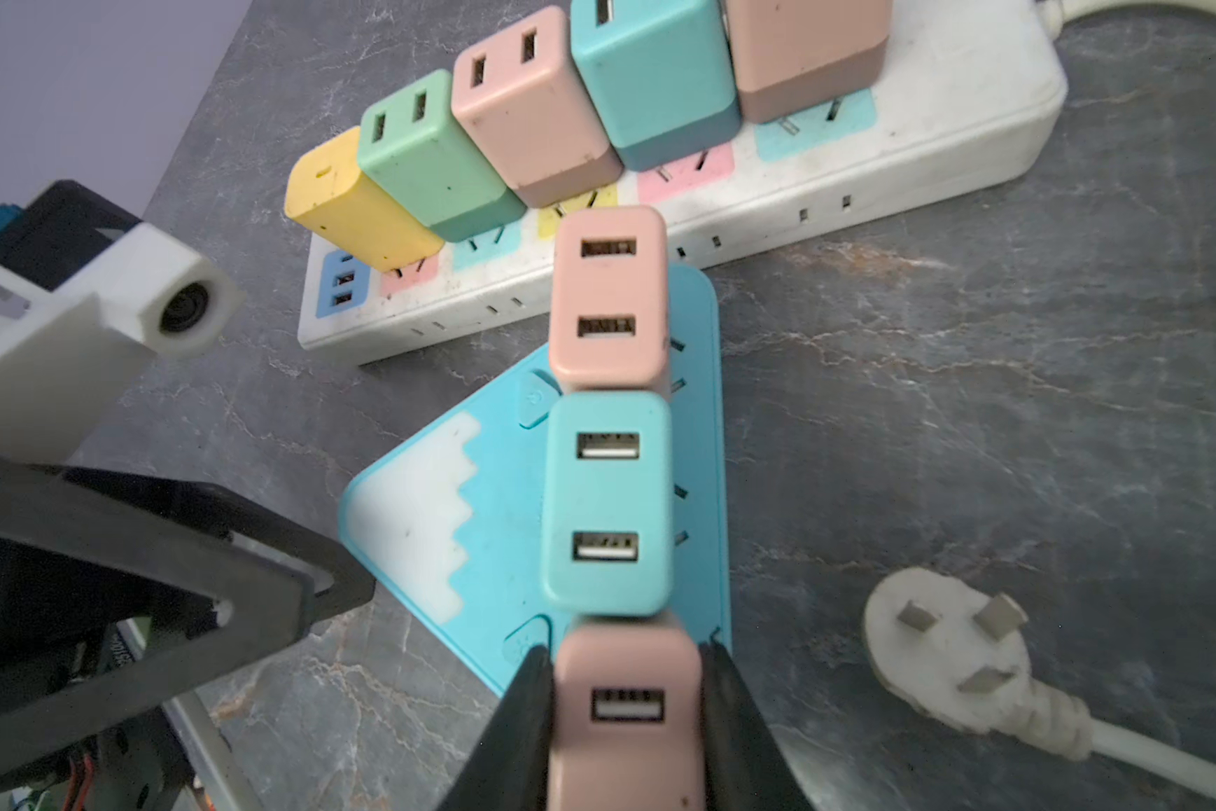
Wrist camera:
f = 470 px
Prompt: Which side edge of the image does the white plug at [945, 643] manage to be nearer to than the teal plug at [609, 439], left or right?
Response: right

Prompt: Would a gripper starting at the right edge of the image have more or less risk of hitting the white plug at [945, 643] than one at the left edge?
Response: more

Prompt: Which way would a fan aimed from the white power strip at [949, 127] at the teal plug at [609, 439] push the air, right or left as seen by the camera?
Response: left

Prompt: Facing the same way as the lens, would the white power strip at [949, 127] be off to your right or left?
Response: right

